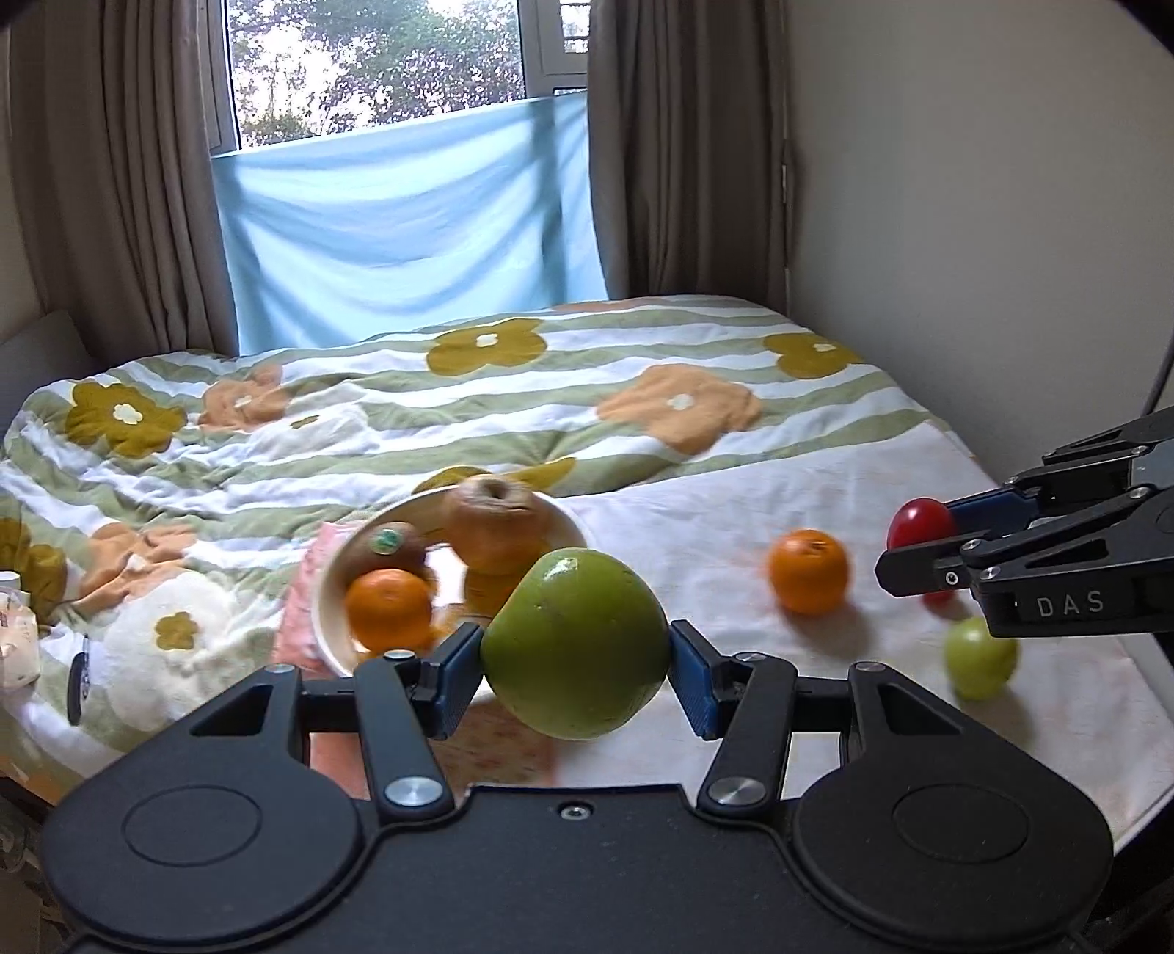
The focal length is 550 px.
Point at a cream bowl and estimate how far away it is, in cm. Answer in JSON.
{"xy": [327, 580], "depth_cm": 35.7}
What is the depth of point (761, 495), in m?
0.452
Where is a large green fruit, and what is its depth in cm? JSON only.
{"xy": [577, 643], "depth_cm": 12.0}
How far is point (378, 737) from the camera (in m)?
0.075
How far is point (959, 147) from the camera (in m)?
0.684
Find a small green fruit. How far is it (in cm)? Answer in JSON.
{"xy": [980, 657], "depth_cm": 25.9}
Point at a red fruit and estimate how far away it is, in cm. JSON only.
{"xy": [921, 519], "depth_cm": 18.0}
